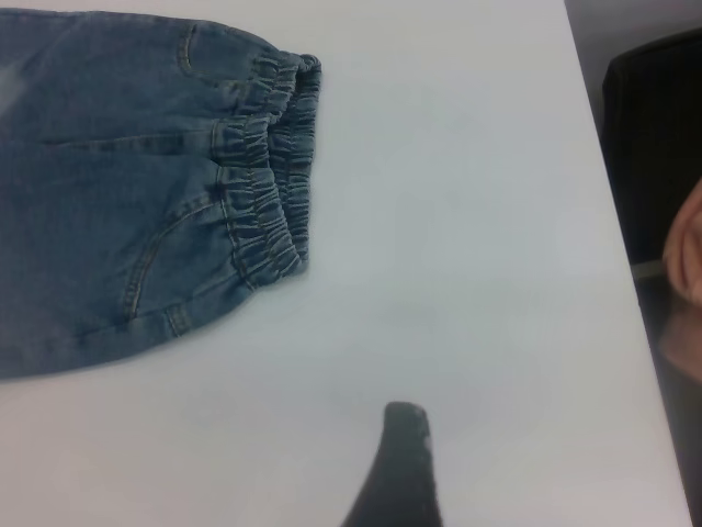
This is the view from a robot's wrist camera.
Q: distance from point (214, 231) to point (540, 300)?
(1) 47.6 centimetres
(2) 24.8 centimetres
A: (2) 24.8 centimetres
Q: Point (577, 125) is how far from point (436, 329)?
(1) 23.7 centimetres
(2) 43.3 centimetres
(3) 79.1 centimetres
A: (1) 23.7 centimetres
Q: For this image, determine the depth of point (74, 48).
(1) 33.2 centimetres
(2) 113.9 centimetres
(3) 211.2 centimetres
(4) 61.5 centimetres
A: (4) 61.5 centimetres
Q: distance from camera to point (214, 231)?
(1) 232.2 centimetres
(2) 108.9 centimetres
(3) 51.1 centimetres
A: (3) 51.1 centimetres
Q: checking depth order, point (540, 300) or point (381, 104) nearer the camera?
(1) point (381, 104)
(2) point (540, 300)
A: (2) point (540, 300)
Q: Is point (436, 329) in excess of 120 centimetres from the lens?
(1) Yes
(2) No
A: (2) No
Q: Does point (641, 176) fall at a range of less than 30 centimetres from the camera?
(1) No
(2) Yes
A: (1) No
